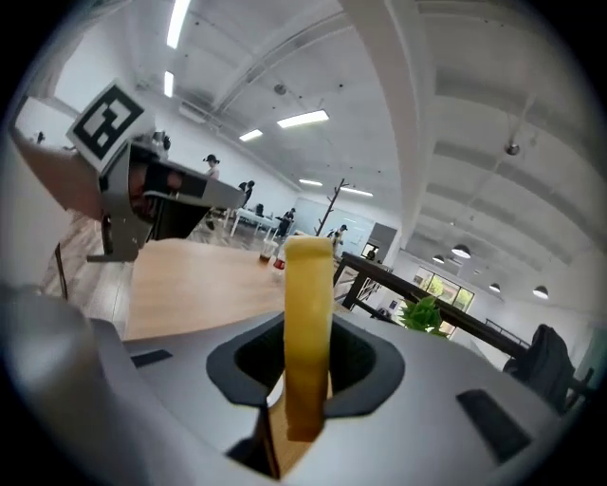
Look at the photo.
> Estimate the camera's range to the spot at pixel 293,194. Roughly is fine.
~7.2m.
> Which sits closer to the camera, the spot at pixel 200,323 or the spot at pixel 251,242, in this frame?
The spot at pixel 200,323.
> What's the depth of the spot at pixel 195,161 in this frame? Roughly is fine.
~4.0m.
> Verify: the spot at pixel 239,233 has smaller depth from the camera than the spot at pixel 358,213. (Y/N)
Y.
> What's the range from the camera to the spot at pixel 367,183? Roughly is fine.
~5.2m.
